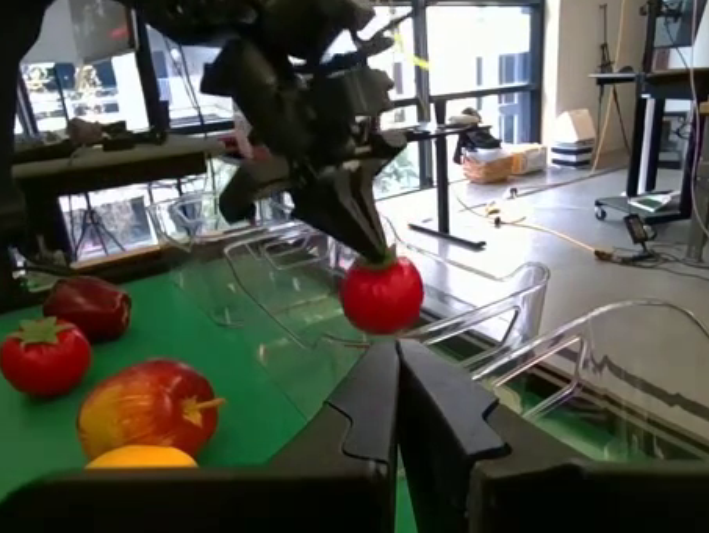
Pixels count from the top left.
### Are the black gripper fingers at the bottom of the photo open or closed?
Closed

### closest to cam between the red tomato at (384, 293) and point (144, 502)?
point (144, 502)

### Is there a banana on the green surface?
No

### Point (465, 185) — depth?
513cm

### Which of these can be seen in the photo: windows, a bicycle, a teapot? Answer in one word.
Windows

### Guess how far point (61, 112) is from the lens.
299cm

